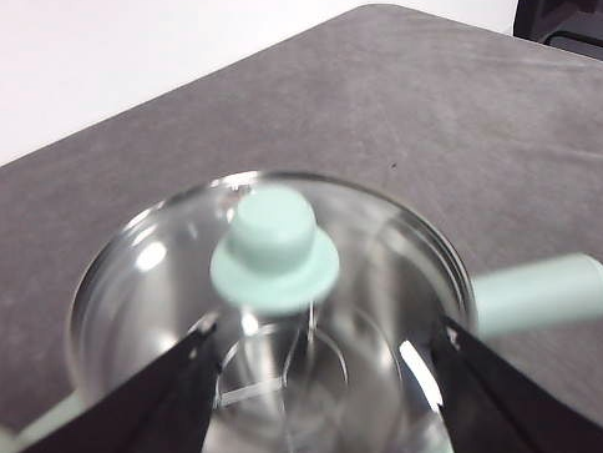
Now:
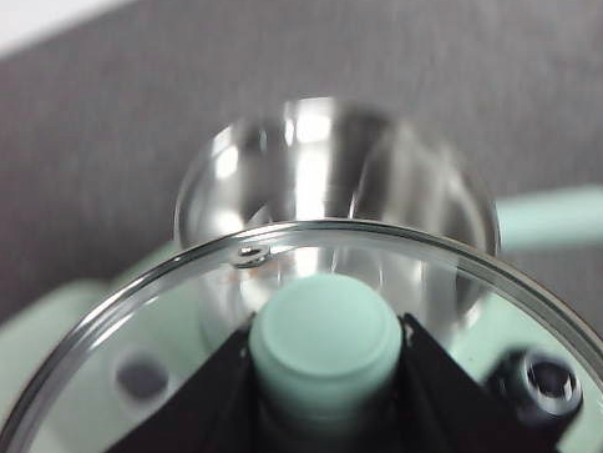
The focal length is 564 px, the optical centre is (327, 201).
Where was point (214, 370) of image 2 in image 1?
on the gripper
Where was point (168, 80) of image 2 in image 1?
[120, 204]
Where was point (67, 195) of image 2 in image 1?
out of view
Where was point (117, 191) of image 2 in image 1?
[53, 324]
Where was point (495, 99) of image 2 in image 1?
[463, 194]
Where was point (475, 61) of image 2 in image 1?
[438, 161]
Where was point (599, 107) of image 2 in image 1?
[572, 194]
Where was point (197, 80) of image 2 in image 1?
[150, 201]
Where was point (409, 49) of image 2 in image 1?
[370, 154]
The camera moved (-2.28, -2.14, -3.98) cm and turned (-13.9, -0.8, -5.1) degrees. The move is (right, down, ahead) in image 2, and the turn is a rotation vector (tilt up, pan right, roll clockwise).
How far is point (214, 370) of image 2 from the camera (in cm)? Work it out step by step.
Same point in image 1: it moves with the camera, so can't triangulate
Estimated depth ≈ 9.6 cm
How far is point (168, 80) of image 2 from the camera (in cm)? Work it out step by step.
Same point in image 1: (120, 204)
Lens distortion: small
With the camera's turn undone = (120, 204) rotated by (13.9, 0.8, 5.1) degrees = (129, 46)
Parallax in x = 129 - 168 = -39 px
Pixels from centre = 129 - 327 = -198 px
Depth = (focal length × move right - pixels from centre × move ahead) / parallax = (564 × (-2.28) - (-198) × (-3.98)) / (-39) = (-1285.92 - 788.04) / (-39) = -2073.96 / (-39) = 53.2 cm
